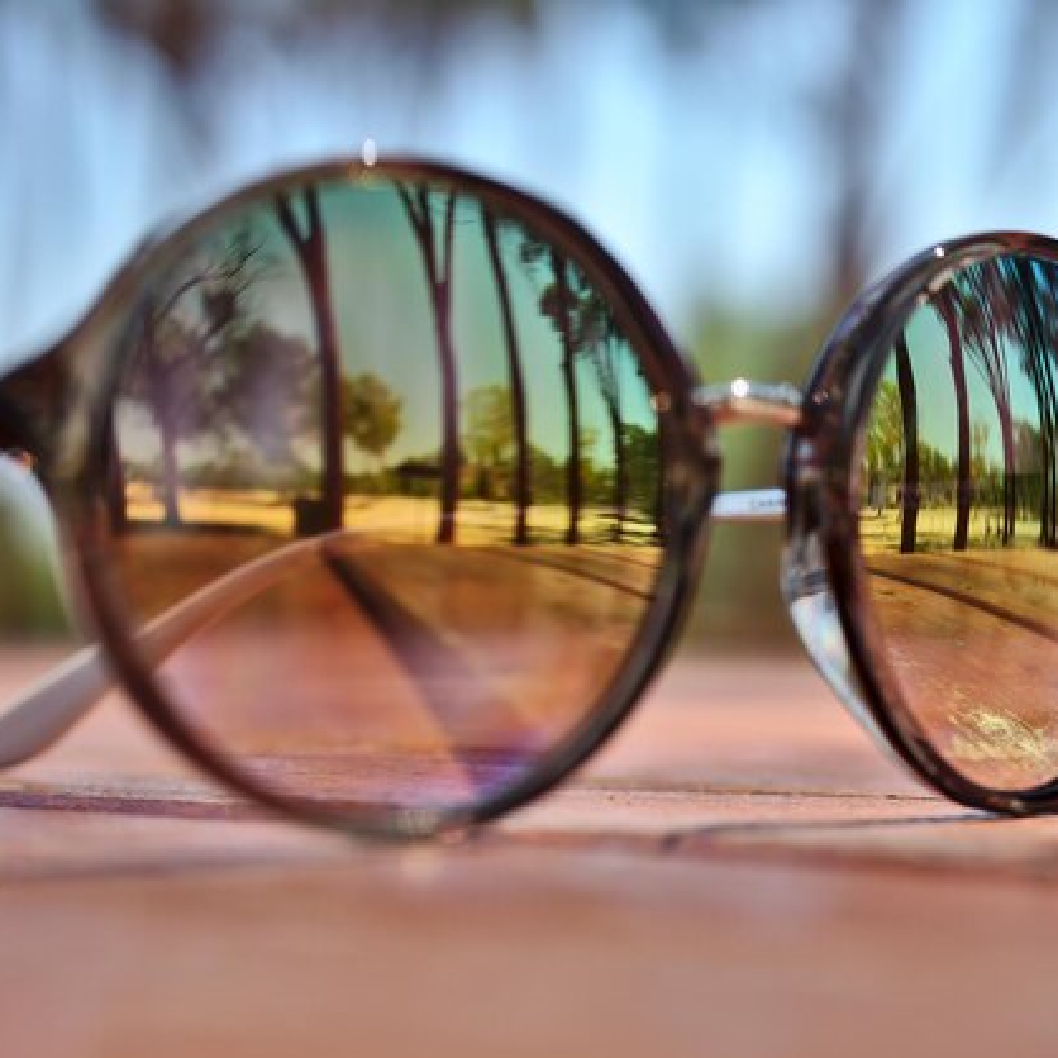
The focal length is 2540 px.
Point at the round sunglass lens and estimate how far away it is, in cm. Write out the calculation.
Location: (380, 494)
Edge pixels: (360, 180), (406, 813)
Size in pixels = √((406 − 360)² + (813 − 180)²) = 635 px
Physical size ≈ 5.0 cm
Distance = focal length × physical size ÷ size in pixels = 2540 × 5.0 ÷ 635 = 20.0 cm
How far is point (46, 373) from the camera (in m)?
0.175
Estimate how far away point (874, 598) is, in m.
0.187
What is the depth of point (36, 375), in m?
0.175
